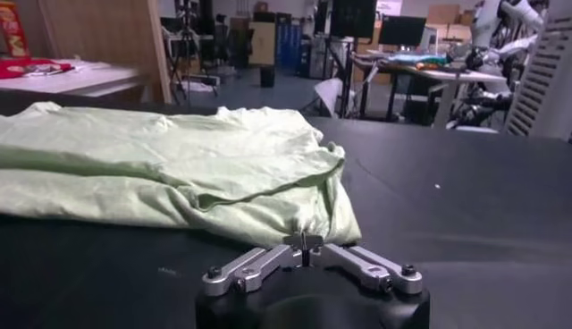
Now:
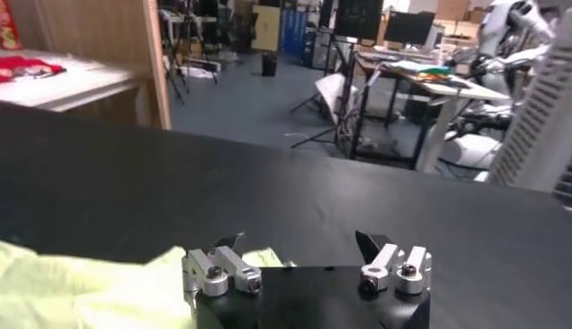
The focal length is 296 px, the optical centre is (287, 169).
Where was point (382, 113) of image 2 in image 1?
[381, 115]
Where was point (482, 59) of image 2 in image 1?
[477, 51]
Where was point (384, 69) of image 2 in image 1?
[382, 65]
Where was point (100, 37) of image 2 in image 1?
[105, 44]
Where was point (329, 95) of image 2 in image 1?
[328, 98]
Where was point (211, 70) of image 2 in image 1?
[210, 84]
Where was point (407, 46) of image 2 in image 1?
[402, 48]
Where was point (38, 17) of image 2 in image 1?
[46, 27]
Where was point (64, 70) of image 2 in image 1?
[73, 68]
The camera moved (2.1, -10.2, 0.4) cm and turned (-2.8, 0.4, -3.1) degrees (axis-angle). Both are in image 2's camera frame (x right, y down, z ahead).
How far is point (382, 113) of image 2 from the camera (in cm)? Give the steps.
Same point in image 1: (381, 115)
Lens distortion: small
Without the rotation = (381, 115) rotated by (2.8, -0.4, 3.1) degrees = (383, 105)
Parallax in y = 105 - 113 = -8 px, too small to triangulate
Depth ≈ 353.1 cm
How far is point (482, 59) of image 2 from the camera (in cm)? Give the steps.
Same point in image 1: (477, 51)
Lens distortion: small
Without the rotation = (477, 51) rotated by (2.8, -0.4, 3.1) degrees = (484, 45)
Parallax in y = 45 - 59 = -14 px
Pixels from centre = 45 - 169 = -124 px
Depth = (focal length * move down - pixels from centre * move ahead) / parallax = (296 * (-10.2) - (-124) * 0.4) / (-14) = (-3019.2 - (-49.6)) / (-14) = -2969.6 / (-14) = 212.1 cm
